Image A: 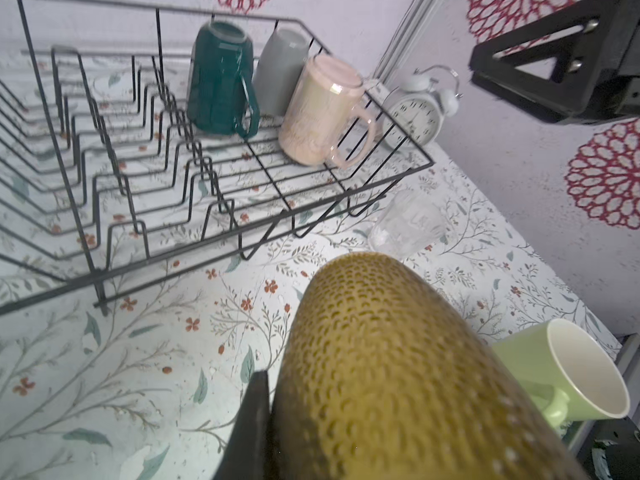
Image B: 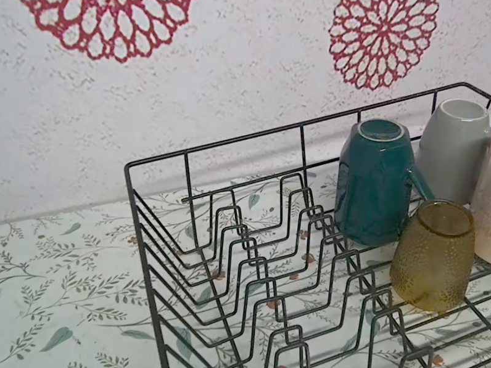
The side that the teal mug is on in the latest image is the right.
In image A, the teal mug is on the left.
